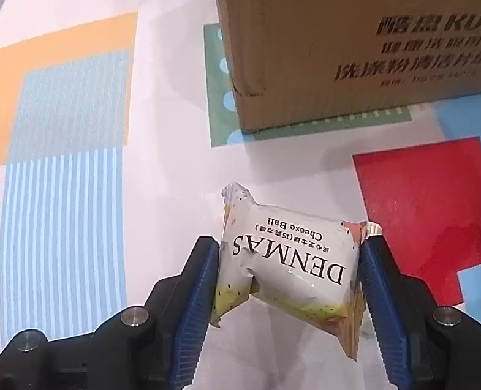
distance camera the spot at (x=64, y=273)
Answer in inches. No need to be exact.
Around 9 in
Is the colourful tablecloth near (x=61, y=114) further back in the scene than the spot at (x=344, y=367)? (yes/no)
Yes
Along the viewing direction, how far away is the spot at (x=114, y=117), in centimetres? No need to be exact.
Around 25 cm
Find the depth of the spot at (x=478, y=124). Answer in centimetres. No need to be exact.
Around 23 cm
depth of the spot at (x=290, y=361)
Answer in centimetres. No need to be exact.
Around 19 cm
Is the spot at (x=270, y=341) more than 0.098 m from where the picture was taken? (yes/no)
Yes
